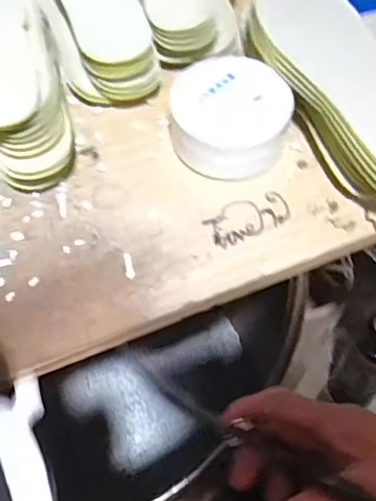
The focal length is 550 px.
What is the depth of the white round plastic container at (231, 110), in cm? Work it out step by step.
Edges: (169, 108), (294, 108)
True size ≈ 11.1 cm
Apparent size = 294 - 169 = 125 px
Depth = focal length × true size / apparent size = 550 × 11.1 / 125 = 48.8 cm
